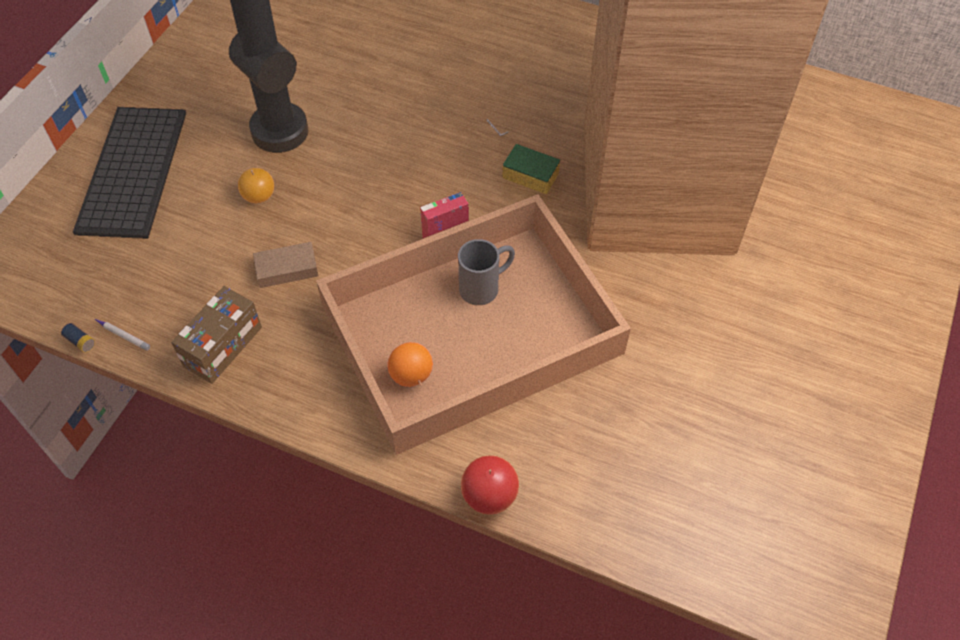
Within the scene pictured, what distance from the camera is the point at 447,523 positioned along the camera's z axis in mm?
2183

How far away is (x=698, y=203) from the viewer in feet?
5.167

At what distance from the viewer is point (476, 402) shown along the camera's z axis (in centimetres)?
146.7

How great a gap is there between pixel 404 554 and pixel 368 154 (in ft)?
2.888

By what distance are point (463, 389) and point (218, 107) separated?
77.5 centimetres

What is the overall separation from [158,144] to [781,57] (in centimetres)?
110.5

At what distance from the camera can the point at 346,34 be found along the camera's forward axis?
1.989 m

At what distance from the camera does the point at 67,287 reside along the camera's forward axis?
164.9cm

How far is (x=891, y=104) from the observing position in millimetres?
1882

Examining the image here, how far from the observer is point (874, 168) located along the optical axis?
1.794 metres

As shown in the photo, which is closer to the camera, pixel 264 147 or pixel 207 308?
pixel 207 308

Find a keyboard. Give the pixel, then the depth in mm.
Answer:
[130,173], 1764 mm

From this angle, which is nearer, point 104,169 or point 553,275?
point 553,275

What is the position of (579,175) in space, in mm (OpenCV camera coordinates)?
(180, -261, 1784)

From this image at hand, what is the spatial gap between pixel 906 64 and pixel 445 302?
3.265ft

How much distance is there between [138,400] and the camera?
7.716 ft

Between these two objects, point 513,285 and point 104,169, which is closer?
point 513,285

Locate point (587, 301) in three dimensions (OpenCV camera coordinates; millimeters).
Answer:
(175, -30, 1609)

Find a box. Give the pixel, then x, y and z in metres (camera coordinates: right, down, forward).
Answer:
[285, 264], at (-0.324, -0.092, 1.641)
